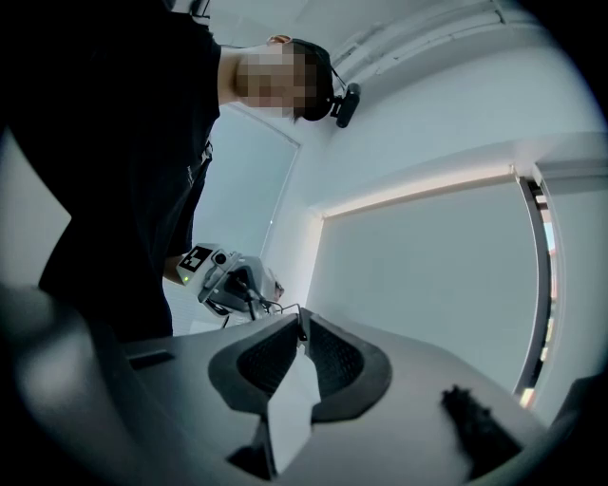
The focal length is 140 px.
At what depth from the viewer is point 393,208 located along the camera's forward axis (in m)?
0.659

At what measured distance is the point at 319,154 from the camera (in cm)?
116.1

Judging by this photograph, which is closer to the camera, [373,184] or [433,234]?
[433,234]

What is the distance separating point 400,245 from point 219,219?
98.9cm

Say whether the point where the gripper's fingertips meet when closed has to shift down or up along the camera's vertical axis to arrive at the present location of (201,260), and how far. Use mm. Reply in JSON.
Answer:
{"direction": "up", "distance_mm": 25}

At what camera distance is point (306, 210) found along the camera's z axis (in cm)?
106.0

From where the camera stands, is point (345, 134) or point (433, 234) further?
point (345, 134)

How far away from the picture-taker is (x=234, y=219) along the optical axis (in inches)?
32.94

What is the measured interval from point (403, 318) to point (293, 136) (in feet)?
4.735

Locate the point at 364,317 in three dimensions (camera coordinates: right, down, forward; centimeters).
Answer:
(27.3, 34.2, 59.9)

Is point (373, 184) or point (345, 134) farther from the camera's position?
point (345, 134)

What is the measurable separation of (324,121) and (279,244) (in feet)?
4.544

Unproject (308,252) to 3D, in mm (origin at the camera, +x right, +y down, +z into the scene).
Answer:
(19, 56, 1038)

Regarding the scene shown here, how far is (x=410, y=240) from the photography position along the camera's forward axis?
54.6 centimetres

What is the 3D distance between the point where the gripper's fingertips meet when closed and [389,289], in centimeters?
60.0

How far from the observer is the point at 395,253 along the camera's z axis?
0.586 meters

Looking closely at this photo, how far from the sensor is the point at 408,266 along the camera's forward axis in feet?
1.712

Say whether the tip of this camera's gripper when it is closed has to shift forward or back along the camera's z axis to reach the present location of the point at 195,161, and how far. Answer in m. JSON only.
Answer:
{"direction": "forward", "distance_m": 0.114}

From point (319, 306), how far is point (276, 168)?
1.006 m

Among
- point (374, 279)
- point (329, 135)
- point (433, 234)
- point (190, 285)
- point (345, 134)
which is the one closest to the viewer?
point (190, 285)

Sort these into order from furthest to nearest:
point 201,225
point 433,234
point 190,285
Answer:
1. point 201,225
2. point 433,234
3. point 190,285

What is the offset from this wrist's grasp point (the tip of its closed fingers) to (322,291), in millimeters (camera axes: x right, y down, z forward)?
(113, 246, 764)

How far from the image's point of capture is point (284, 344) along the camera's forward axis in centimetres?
8.6

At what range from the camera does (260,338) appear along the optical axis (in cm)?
6.8

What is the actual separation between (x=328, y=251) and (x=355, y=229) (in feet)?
0.783

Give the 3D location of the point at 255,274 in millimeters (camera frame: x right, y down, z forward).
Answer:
(-72, 44, 197)

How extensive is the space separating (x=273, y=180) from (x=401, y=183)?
2.661 feet
